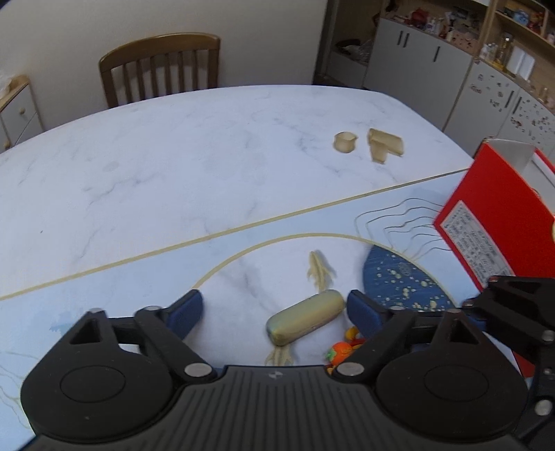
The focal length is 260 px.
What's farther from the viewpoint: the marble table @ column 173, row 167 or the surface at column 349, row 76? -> The surface at column 349, row 76
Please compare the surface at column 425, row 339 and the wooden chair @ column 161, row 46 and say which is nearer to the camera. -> The surface at column 425, row 339
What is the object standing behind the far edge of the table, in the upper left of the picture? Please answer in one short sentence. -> It is a wooden chair with a slatted back.
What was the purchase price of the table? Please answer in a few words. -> The photo cannot tell.
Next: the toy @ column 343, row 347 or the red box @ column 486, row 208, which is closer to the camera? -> The toy
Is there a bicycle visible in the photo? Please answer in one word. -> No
